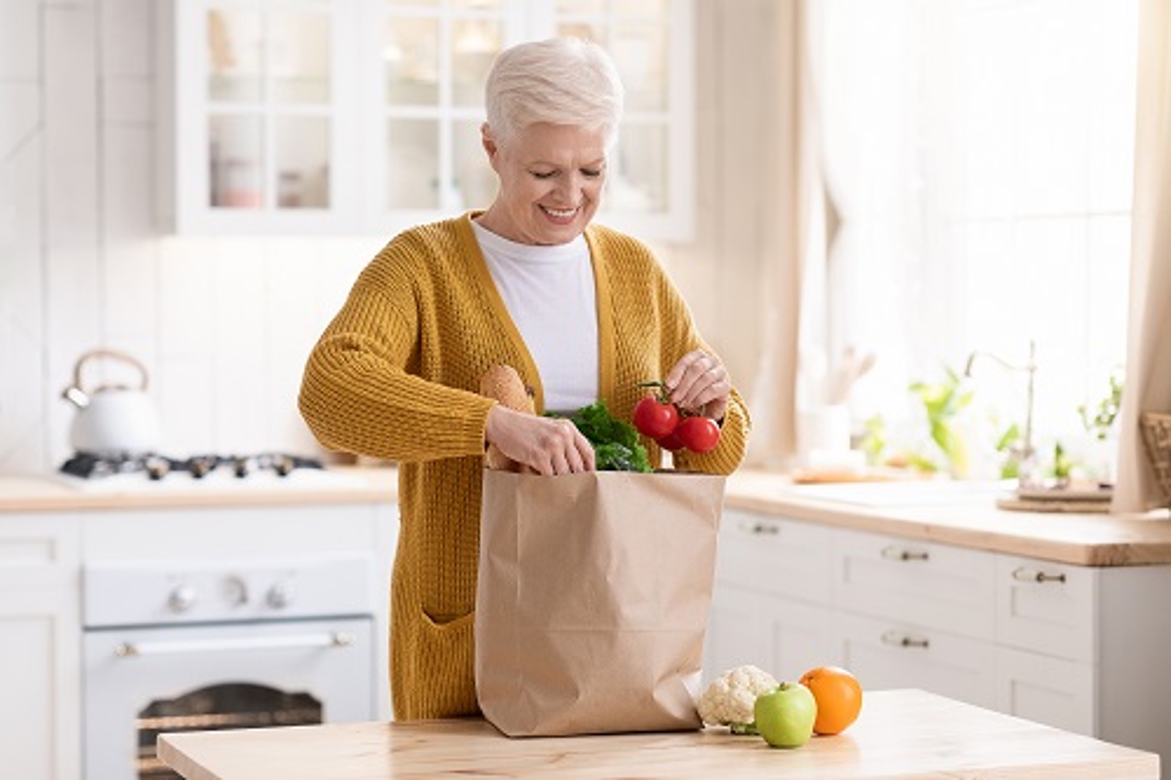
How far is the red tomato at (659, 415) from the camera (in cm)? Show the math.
Endpoints: (634, 409), (676, 427)
True span ≈ 5.1 cm
Apparent span = √((676 - 634)² + (427 - 409)²) = 46 px
Focal length ≈ 2010 px
Distance = focal length · true span / apparent span = 2010 · 5.1 / 46 = 222.8 cm
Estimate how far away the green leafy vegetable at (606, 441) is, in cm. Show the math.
Endpoints: (599, 401), (638, 472)
True span ≈ 9.0 cm
Apparent span = √((638 - 599)² + (472 - 401)²) = 81 px
Distance = focal length · true span / apparent span = 2010 · 9.0 / 81 = 223.3 cm
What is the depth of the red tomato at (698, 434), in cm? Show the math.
Endpoints: (676, 433), (720, 433)
True span ≈ 5.0 cm
Apparent span = 720 - 676 = 44 px
Distance = focal length · true span / apparent span = 2010 · 5.0 / 44 = 228.4 cm
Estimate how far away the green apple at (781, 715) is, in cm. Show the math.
Endpoints: (785, 682), (785, 748)
True span ≈ 7.0 cm
Apparent span = 748 - 682 = 66 px
Distance = focal length · true span / apparent span = 2010 · 7.0 / 66 = 213.2 cm
